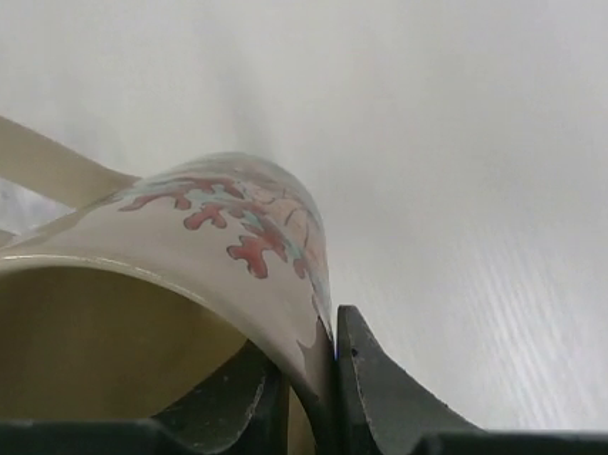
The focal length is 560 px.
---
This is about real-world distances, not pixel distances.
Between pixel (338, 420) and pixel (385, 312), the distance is 22 cm.
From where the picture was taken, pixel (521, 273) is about 31 cm away.
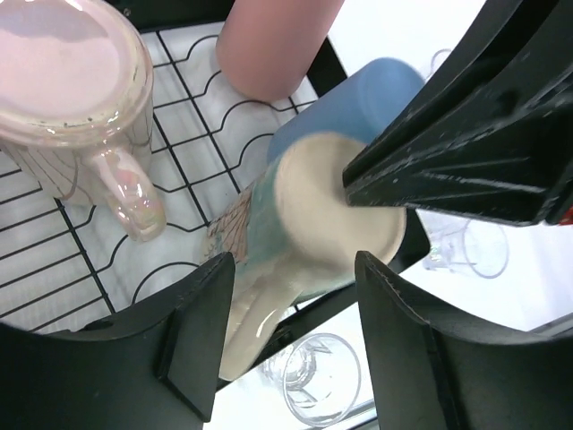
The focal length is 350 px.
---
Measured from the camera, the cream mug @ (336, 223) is 16 cm away.
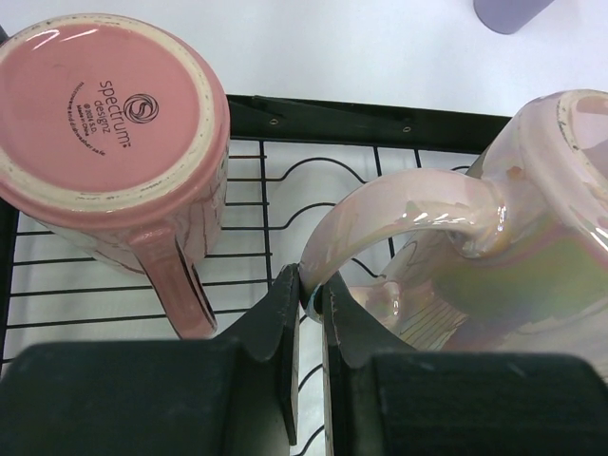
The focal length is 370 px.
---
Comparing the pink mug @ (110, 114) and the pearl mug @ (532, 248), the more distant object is the pink mug.
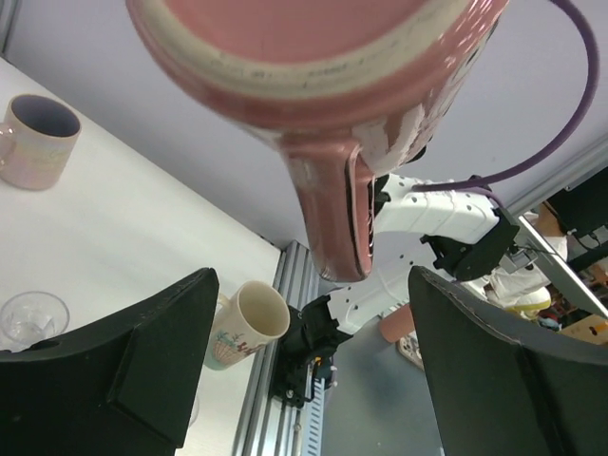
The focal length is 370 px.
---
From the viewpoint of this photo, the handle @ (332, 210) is 10 cm away.
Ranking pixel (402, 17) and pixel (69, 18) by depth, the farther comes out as pixel (69, 18).
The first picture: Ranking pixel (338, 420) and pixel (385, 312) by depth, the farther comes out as pixel (385, 312).
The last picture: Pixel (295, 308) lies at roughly 78 cm from the camera.
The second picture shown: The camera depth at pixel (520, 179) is 13 cm.
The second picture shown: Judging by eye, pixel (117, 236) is 26 cm from the camera.
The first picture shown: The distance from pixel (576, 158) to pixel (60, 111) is 33 cm.
